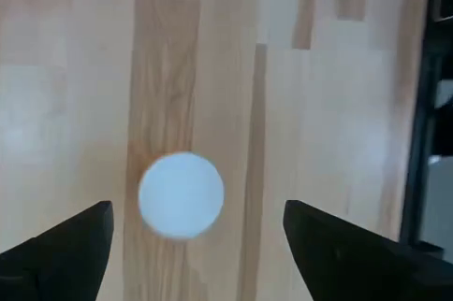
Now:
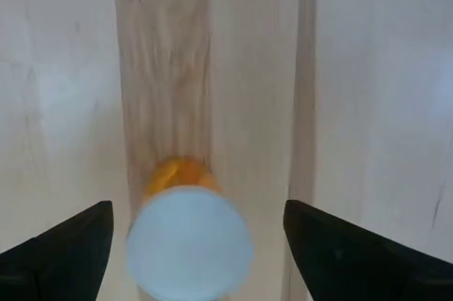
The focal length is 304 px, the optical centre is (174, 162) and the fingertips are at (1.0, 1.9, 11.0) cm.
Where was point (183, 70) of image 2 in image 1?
[175, 90]
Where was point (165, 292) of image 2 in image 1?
[160, 226]
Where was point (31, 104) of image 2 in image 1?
[58, 103]
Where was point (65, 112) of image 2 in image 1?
[84, 113]
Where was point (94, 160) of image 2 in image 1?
[101, 151]
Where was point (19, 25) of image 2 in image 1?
[61, 42]
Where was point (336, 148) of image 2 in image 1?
[278, 161]
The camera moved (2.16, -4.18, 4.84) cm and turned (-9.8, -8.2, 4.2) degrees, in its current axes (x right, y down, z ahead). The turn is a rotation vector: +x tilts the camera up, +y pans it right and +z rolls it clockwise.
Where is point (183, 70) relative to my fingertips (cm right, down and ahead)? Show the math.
In image 1: (175, 90)
Lens distortion: small
Corrected for the turn = (175, 90) rotated by (9.8, 8.2, -4.2) degrees = (213, 30)
Shift in y = 30 - 70 = -40 px
Pixels from centre = 30 - 162 = -132 px
Depth = (focal length * move down - pixels from centre * move ahead) / shift = (304 * (-4.18) - (-132) * 4.84) / (-40) = (-1270.72 - (-638.88)) / (-40) = -631.84 / (-40) = 15.8 cm
Right of the camera = (x - centre x) * depth / focal length = (183 - 174) * 15.8 / 304 = 0.5 cm
Down from the camera = (y - centre y) * depth / focal length = (70 - 162) * 15.8 / 304 = -4.8 cm
From the fingertips = (right, down, depth) - fingertips = (0.5, -4.8, 15.8) - (1.0, 1.9, 11.0) = (-0.5, -6.7, 4.8) cm
Is that point where the fingertips would close? no
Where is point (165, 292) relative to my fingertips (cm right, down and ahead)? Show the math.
In image 1: (160, 226)
Lens distortion: small
Corrected for the turn = (160, 226) rotated by (9.8, 8.2, -4.2) degrees = (206, 172)
Shift in y = 172 - 292 = -120 px
Pixels from centre = 172 - 162 = 10 px
Depth = (focal length * move down - pixels from centre * move ahead) / shift = (304 * (-4.18) - 10 * 4.84) / (-120) = (-1270.72 - 48.4) / (-120) = -1319.12 / (-120) = 11.0 cm
Right of the camera = (x - centre x) * depth / focal length = (165 - 174) * 11.0 / 304 = -0.3 cm
Down from the camera = (y - centre y) * depth / focal length = (292 - 162) * 11.0 / 304 = 4.7 cm
From the fingertips = (right, down, depth) - fingertips = (-0.3, 4.7, 11.0) - (1.0, 1.9, 11.0) = (-1.3, 2.8, 0.0) cm
Is that point where the fingertips would close? no
